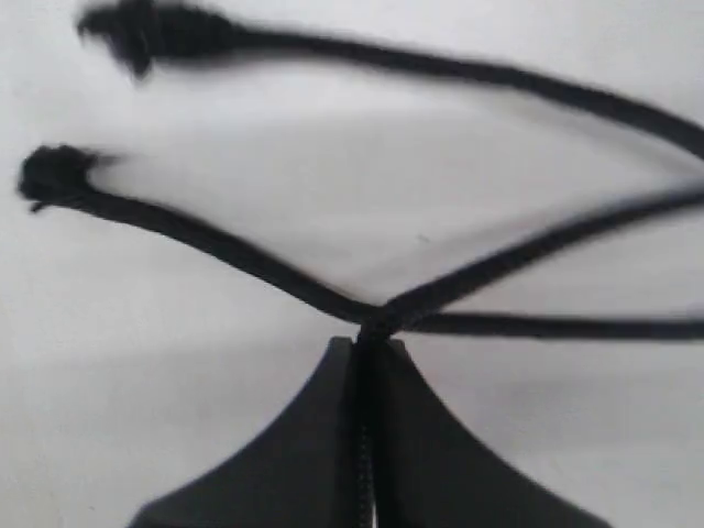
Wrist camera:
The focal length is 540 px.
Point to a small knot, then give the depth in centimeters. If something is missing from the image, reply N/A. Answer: (50,174), 14.6 cm
